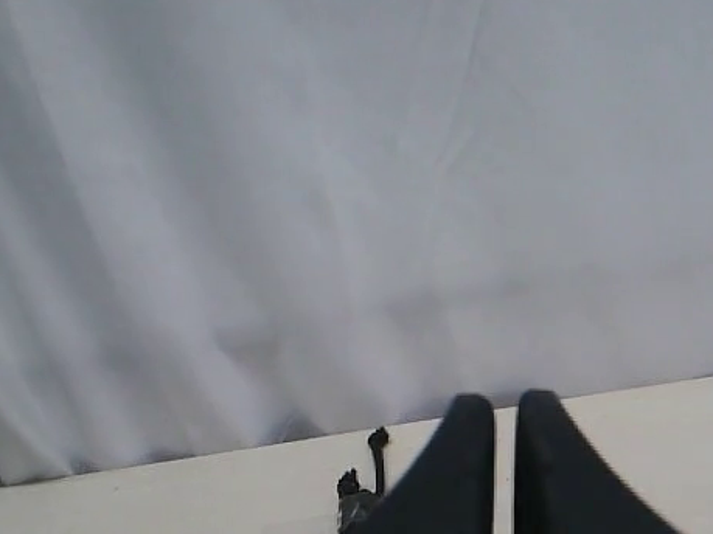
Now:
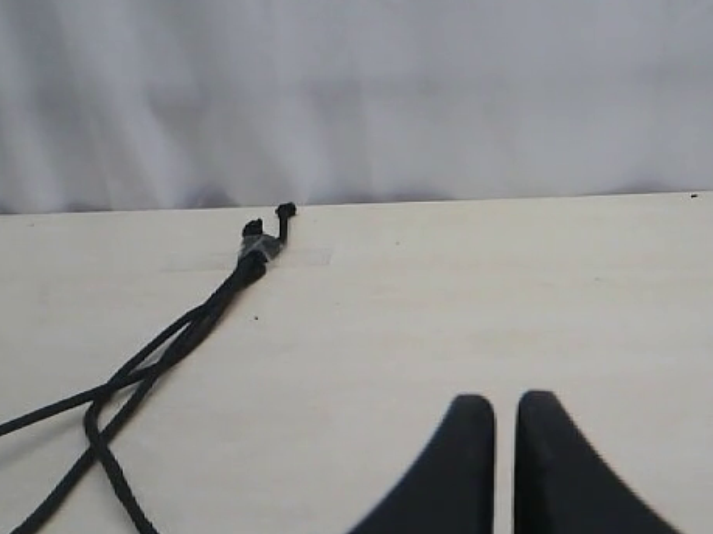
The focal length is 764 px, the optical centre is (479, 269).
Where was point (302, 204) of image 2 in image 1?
[394, 423]
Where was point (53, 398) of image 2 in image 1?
out of view
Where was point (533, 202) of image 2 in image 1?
[648, 391]
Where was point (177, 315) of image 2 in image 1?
out of view
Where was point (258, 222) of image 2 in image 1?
[352, 474]
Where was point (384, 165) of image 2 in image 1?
[475, 371]
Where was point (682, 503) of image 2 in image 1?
out of view
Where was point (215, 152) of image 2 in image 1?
[294, 383]
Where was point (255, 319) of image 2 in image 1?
out of view
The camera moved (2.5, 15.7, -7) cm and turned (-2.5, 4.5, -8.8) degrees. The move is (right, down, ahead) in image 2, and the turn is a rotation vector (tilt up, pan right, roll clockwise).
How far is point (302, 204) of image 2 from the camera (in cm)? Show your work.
Same point in image 1: (394, 423)
Lens distortion: small
With the camera's turn undone = (394, 423) rotated by (2.5, -4.5, 8.8) degrees = (313, 371)
Disparity in y = 371 − 204 = 167 px
Pixels from centre = 371 − 269 = 102 px
Depth = (focal length × move down − pixels from centre × move ahead) / disparity = (764 × 15.7 − 102 × (-7)) / 167 = (11994.8 − (-714)) / 167 = 12708.8 / 167 = 76.1 cm
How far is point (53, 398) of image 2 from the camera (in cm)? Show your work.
Same point in image 1: out of view, so can't triangulate
Estimated depth ≈ 50.2 cm
